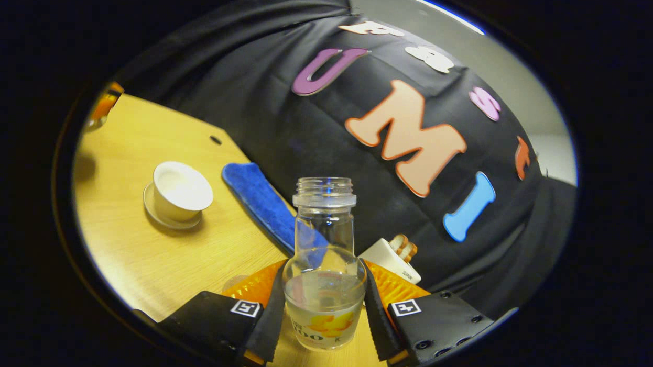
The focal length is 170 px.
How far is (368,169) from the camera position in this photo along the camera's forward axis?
55.6cm

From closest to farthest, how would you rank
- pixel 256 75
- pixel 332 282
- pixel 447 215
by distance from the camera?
pixel 332 282 → pixel 447 215 → pixel 256 75

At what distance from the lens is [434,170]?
510 mm

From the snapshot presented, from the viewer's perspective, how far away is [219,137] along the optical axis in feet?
2.101

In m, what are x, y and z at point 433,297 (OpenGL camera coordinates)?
(0.060, -0.071, -0.057)

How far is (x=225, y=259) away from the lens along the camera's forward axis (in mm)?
214

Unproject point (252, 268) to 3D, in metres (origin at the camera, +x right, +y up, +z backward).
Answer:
(-0.134, -0.173, -0.243)

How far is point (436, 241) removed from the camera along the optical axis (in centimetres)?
51.3

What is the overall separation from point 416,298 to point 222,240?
1.014ft

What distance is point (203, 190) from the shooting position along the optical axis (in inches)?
8.86

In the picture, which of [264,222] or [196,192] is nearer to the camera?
[196,192]

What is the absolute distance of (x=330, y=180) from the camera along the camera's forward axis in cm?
10.6

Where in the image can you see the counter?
[148, 258]

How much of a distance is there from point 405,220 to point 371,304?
0.533 metres

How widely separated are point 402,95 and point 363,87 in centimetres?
15.4

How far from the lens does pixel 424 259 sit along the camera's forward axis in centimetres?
52.2

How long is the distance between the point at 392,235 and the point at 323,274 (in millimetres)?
537

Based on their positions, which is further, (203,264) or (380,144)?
(380,144)
